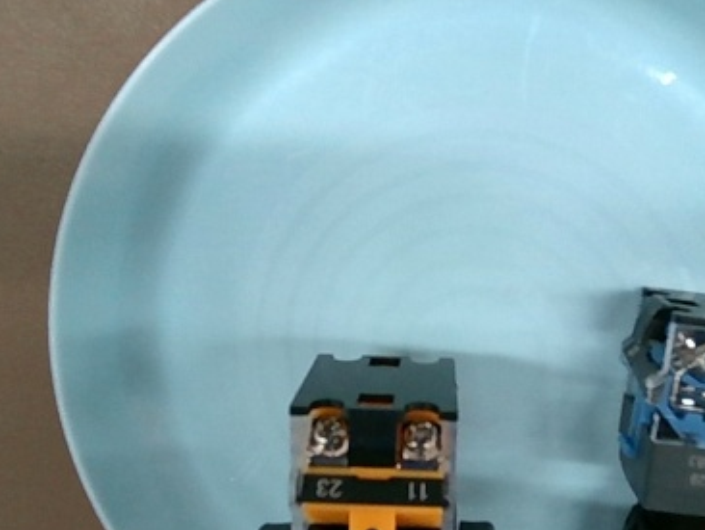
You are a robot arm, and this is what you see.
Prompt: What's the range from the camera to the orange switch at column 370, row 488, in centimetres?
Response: 12.7 cm.

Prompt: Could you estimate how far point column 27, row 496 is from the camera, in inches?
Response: 8.1 in.

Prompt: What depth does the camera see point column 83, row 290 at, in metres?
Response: 0.173 m.

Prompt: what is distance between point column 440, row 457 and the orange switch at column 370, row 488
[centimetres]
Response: 1.3 cm.

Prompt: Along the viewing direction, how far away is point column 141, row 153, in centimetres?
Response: 16.7 cm.

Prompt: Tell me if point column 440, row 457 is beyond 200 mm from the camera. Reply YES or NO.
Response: NO.

